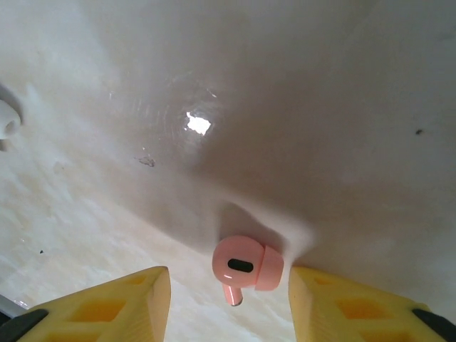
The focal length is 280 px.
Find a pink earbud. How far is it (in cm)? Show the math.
Location: (243, 263)
Edge pixels: (217, 277), (277, 251)
Span in the image = √((277 - 217)² + (277 - 251)²) = 65 px
Actual span ≈ 1.9 cm
Depth = focal length · actual span / span in the image = 280 · 1.9 / 65 = 8.2 cm
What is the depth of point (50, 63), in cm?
8.2
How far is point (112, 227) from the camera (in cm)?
11.2
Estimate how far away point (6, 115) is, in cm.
9.5
